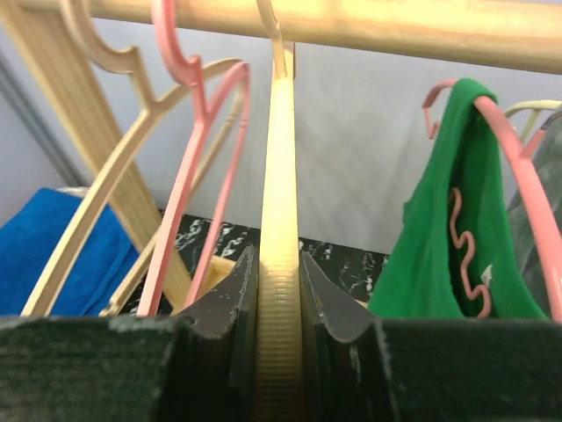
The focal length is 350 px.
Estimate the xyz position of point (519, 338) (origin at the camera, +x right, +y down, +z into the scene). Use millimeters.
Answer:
(23, 12, 33)

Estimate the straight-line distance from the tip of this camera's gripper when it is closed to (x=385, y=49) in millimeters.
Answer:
126

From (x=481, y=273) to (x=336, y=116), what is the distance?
34.2cm

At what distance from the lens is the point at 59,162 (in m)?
0.788

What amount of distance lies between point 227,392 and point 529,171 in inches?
8.10

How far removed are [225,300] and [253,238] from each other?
27.67 inches

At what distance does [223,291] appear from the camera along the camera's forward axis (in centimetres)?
9.9

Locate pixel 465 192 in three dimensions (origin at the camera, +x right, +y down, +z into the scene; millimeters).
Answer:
(156, -19, 294)

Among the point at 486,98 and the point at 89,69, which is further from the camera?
the point at 89,69

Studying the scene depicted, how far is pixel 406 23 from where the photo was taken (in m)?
0.166

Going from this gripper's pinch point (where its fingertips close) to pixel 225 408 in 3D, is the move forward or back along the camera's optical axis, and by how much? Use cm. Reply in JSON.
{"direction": "back", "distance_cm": 9.0}

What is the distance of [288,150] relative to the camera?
147 millimetres

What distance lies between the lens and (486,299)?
0.240 metres

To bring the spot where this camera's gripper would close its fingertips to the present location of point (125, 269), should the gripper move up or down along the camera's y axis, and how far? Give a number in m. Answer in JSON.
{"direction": "down", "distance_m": 0.080}

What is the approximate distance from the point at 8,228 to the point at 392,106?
0.716 metres

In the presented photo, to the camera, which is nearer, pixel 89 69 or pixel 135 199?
pixel 89 69

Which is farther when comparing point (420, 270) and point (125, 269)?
point (125, 269)

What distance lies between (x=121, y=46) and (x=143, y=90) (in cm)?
34.8

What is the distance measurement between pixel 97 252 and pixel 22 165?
0.272 m

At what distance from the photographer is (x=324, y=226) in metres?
0.742

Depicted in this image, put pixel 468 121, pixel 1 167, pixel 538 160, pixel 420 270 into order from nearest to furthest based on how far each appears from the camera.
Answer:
1. pixel 468 121
2. pixel 538 160
3. pixel 420 270
4. pixel 1 167

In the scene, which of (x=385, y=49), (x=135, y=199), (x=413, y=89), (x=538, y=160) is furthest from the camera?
(x=413, y=89)

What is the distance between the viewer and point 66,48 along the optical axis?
11.10 inches

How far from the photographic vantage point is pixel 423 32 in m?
0.166

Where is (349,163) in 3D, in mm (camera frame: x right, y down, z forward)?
(112, -88, 590)

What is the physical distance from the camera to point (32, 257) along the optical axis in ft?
2.029

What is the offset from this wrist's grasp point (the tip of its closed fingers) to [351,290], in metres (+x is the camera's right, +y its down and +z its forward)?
(0.138, 0.134, 0.546)
